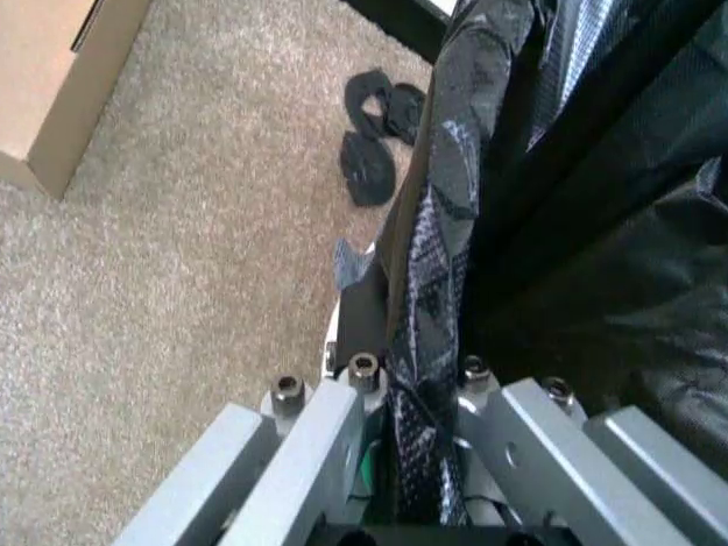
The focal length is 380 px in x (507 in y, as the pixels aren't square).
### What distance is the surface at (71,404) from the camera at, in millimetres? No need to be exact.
261mm

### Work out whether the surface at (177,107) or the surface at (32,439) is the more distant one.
the surface at (177,107)

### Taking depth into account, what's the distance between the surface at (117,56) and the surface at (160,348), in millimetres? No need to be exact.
182mm

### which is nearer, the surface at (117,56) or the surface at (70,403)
the surface at (70,403)

